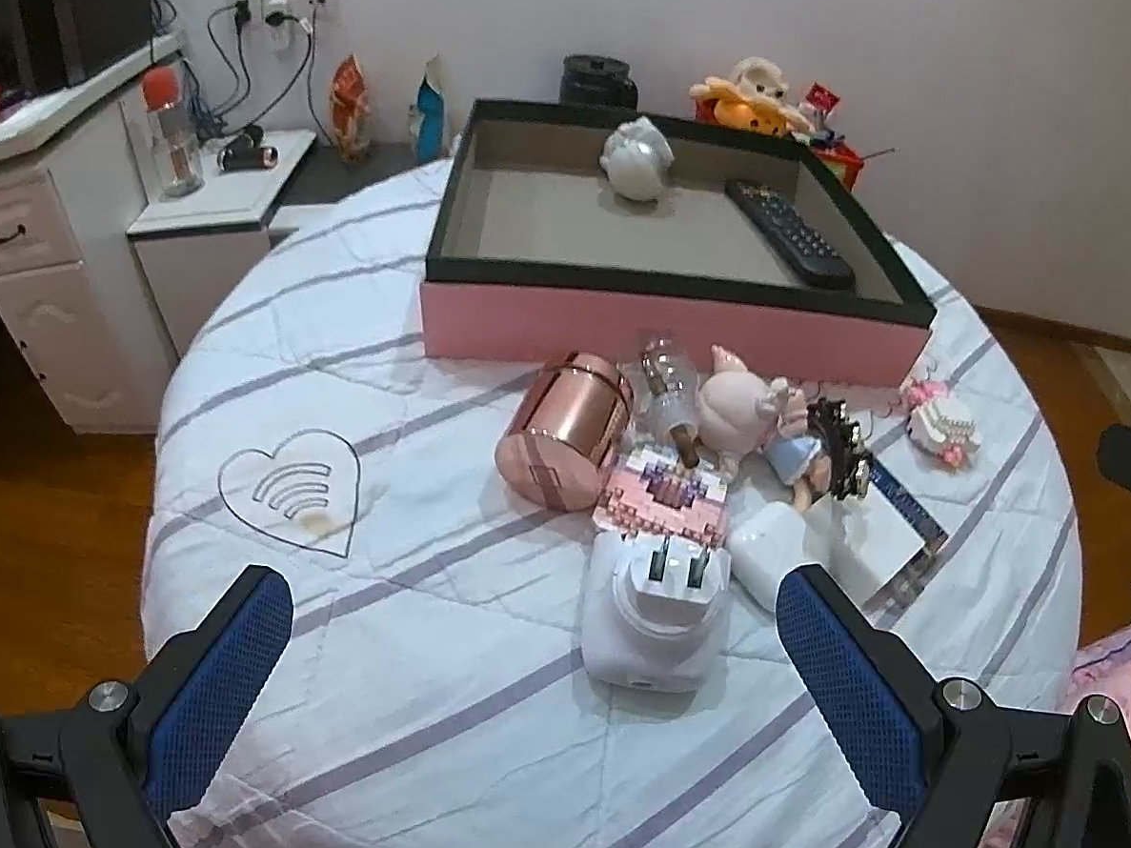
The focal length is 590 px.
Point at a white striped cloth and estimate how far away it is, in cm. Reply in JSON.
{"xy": [401, 537], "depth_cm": 22.9}
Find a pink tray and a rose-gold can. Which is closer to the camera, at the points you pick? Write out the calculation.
Pink tray: at (672, 318), depth ~ 28.1 cm
Rose-gold can: at (568, 433), depth ~ 22.4 cm
Compare the depths: 22.4 < 28.1
Closer to the camera: rose-gold can
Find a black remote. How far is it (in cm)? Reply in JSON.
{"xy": [792, 232], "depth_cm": 38.6}
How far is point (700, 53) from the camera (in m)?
1.072
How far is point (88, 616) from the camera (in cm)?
82.6
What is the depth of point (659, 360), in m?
0.265
